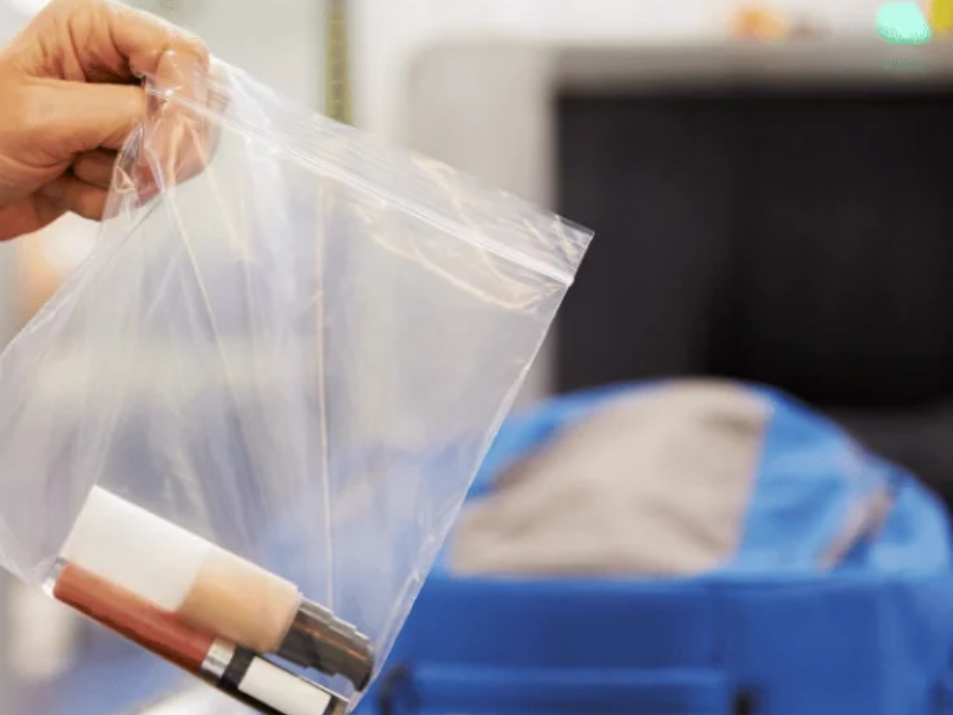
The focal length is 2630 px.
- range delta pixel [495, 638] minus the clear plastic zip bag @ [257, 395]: 348 mm
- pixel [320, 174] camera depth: 937 mm
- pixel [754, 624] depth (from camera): 1250 mm
